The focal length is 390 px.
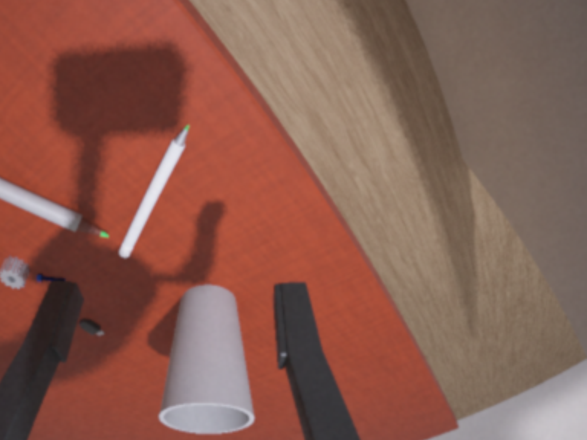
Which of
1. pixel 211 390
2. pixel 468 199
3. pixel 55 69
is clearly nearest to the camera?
pixel 55 69

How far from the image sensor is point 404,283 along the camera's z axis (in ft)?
5.635

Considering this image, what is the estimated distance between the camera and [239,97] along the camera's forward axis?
199mm

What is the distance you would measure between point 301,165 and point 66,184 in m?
0.151

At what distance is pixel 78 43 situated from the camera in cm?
16.2

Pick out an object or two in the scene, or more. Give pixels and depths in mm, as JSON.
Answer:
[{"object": "pen", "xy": [153, 191], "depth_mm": 223}, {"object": "plug", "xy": [90, 326], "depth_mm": 308}, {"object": "gear", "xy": [14, 272], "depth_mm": 242}, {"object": "cup", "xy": [207, 365], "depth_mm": 238}, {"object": "marker", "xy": [26, 200], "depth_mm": 206}]

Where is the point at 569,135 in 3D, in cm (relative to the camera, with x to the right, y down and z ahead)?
(43.3, -13.3, 49.2)

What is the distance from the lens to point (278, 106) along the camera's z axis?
1.073 metres

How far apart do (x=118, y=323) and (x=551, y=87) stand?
2.125 ft

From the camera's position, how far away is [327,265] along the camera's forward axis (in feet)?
0.984

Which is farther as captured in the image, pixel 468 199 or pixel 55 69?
pixel 468 199

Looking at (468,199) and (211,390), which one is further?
(468,199)

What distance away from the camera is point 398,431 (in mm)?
675

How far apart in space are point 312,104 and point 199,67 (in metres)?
0.940

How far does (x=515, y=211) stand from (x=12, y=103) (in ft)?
3.553

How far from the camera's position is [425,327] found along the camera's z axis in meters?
2.034

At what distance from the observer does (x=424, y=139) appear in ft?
3.978

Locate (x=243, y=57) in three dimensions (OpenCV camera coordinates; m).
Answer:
(-0.122, -0.432, 0.960)
